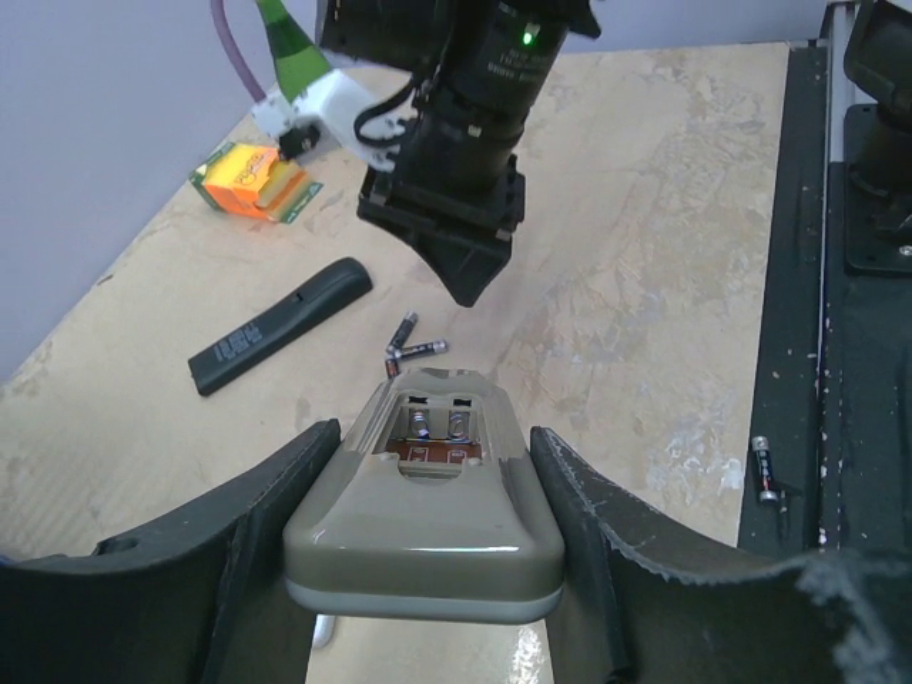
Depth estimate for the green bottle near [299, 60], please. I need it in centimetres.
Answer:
61.6
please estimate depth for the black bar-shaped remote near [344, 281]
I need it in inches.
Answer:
19.9
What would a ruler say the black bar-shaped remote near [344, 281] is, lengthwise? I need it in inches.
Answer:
7.1
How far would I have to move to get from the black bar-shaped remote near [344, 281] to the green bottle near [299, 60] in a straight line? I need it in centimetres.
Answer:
29.2
